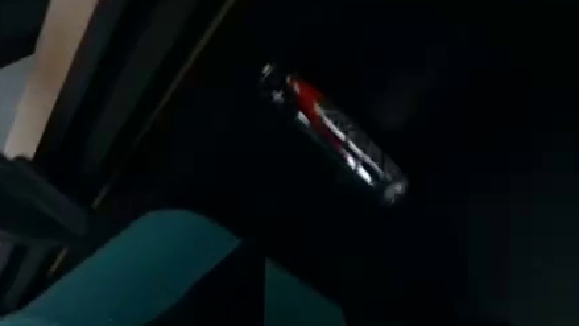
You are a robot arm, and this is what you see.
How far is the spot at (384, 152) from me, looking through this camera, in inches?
4.3 in
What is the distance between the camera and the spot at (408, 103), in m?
0.101 m
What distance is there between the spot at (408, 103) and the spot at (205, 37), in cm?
5.2 cm
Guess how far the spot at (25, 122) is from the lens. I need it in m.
0.138 m
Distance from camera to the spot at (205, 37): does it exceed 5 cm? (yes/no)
yes
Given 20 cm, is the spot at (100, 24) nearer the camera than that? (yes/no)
yes
